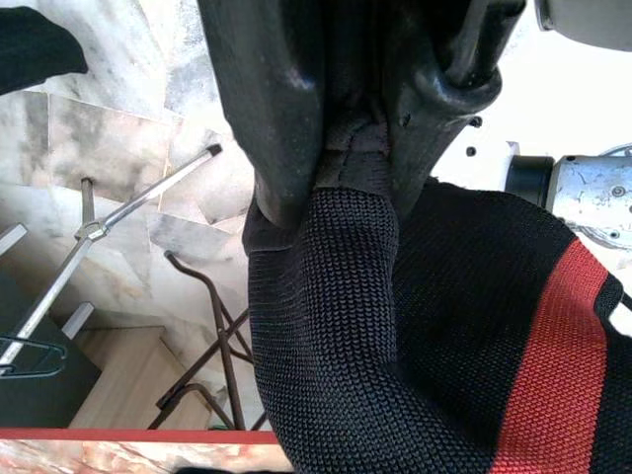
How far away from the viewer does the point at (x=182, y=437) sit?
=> 0.586 meters
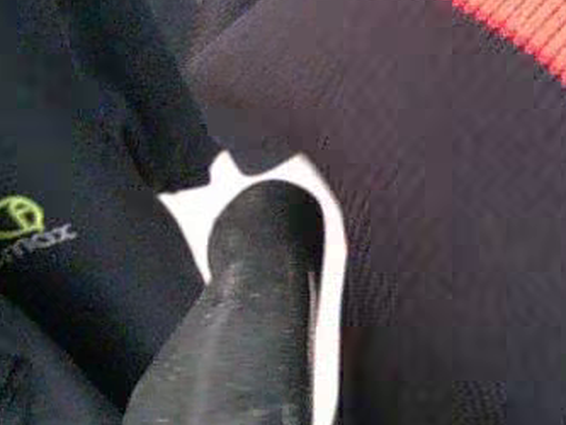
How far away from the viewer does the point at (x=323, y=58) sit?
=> 0.061 meters
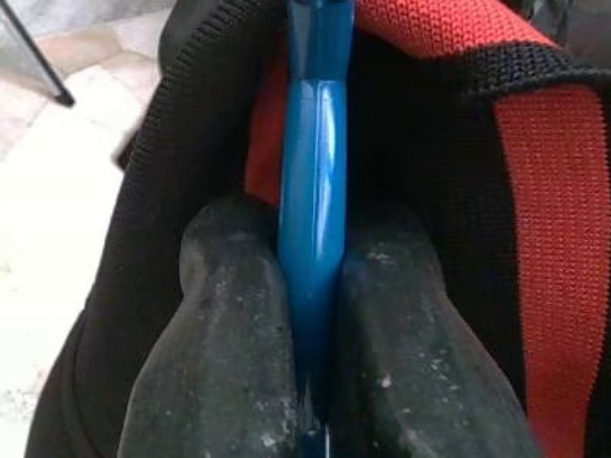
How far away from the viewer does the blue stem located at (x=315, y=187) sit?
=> 0.075 meters
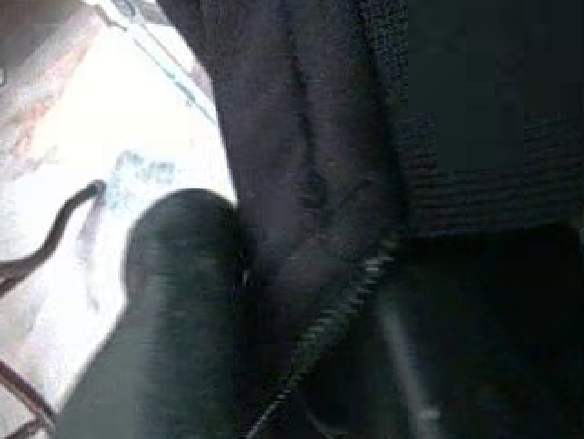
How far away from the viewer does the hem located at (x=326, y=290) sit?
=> 0.075 meters
